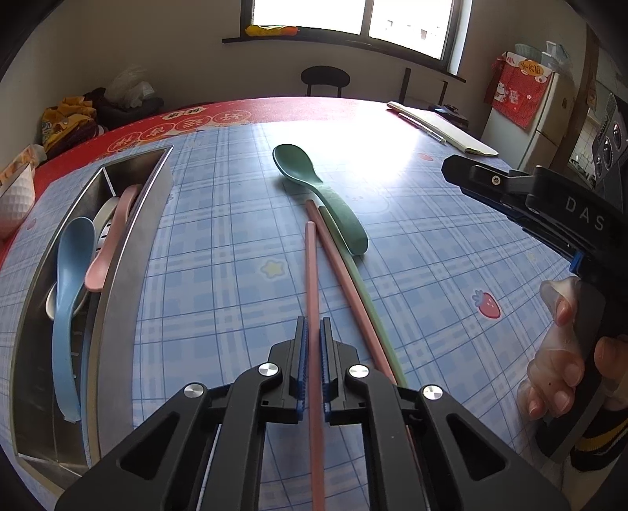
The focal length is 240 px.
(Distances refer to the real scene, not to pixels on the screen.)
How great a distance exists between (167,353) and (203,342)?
0.076 feet

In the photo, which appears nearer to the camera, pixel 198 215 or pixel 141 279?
pixel 141 279

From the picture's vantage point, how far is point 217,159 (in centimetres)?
24.6

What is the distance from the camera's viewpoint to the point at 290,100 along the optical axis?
44.5cm

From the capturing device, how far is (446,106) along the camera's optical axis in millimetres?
1012

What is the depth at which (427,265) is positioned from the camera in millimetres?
169

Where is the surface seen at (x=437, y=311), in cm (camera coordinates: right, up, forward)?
(8.3, -3.3, 14.3)

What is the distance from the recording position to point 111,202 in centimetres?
16.5

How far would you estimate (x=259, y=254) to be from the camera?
0.162 metres

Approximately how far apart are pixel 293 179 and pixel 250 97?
1108mm

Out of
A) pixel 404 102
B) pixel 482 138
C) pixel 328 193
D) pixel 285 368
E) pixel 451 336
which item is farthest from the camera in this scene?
pixel 482 138

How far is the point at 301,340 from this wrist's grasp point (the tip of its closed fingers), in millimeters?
32

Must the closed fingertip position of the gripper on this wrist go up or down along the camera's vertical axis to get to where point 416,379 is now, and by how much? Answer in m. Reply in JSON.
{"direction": "down", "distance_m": 0.030}

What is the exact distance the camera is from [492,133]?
1.215m

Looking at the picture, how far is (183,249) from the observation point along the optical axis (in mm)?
159

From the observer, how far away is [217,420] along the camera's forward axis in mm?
61

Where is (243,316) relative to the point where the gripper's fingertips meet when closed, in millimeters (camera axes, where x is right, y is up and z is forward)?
(-39, 3, 1)

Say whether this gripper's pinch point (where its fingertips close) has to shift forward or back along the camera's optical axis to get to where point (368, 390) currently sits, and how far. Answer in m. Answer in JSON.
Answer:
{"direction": "back", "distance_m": 0.065}

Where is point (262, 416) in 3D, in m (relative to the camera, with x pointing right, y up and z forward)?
(-0.015, -0.047, 0.062)

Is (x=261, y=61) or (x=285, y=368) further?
(x=261, y=61)

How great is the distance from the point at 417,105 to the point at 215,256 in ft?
5.405

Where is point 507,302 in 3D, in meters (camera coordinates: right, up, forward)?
(0.163, -0.034, 0.151)

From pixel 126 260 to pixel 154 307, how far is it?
0.035m

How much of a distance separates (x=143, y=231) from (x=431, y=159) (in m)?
0.363

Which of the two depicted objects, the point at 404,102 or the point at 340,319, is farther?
the point at 404,102

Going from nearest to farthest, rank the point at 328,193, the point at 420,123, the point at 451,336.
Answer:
the point at 451,336
the point at 328,193
the point at 420,123

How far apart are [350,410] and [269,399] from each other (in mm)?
25
